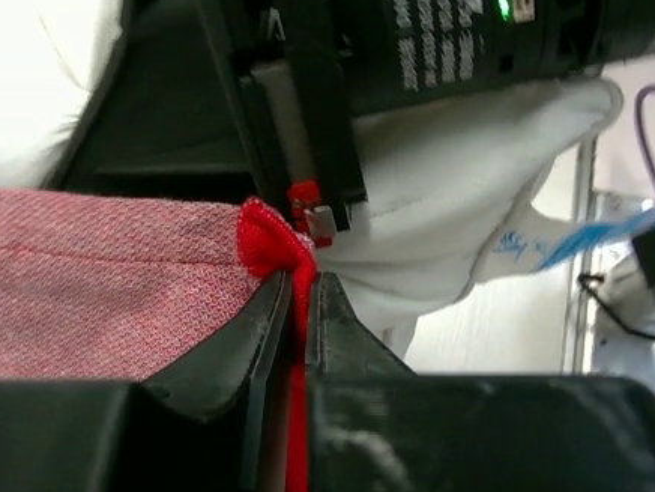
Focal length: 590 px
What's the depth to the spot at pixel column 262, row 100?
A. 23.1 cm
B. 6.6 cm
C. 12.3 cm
C

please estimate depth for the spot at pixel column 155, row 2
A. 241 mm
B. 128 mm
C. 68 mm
B

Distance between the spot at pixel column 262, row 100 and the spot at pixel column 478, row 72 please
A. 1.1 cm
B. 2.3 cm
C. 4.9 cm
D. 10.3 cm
C

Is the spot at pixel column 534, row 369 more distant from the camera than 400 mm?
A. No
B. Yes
B

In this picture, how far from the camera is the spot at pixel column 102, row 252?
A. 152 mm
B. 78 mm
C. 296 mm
A

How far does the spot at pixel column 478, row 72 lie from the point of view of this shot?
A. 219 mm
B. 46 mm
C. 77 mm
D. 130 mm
D

